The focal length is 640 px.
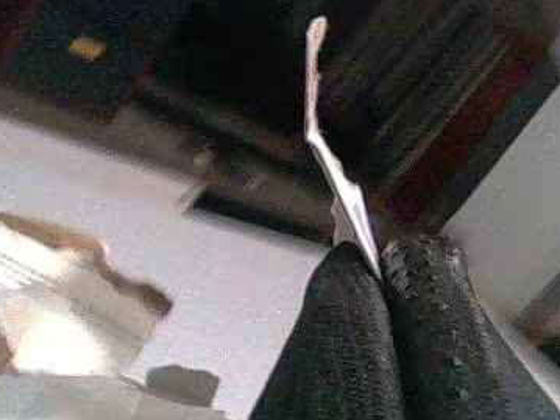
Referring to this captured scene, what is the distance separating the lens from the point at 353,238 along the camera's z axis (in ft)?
0.301

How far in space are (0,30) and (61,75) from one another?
0.099m

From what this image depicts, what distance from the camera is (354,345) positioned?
0.209 ft

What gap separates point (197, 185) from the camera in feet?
3.789

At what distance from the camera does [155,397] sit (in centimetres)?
38.2

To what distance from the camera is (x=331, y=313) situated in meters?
0.069

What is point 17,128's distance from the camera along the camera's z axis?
906 millimetres

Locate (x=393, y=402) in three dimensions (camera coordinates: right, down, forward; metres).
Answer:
(0.011, 0.019, 0.060)

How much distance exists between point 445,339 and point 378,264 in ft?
0.070

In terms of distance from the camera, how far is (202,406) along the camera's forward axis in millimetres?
407

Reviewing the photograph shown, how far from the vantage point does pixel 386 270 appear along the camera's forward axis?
84 millimetres

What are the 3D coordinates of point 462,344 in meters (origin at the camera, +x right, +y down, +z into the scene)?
(0.019, 0.014, 0.066)

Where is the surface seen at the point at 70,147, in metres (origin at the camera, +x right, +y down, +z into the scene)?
(-0.312, -0.093, 0.962)

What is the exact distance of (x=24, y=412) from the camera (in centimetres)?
30.7
